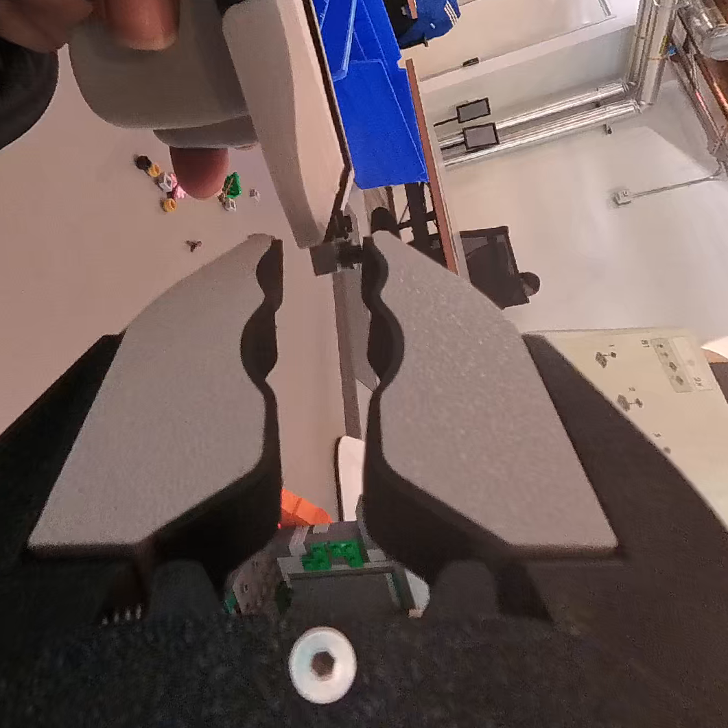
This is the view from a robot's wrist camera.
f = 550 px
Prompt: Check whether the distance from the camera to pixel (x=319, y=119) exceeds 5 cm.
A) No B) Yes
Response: B)

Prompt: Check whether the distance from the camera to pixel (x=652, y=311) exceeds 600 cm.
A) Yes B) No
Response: B)

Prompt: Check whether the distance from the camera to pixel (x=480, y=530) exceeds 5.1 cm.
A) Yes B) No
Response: A)

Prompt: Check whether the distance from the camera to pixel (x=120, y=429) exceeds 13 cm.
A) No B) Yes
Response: A)

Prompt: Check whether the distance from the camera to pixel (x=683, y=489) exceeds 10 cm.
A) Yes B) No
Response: B)

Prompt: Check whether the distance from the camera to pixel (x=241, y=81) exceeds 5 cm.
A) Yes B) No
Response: A)

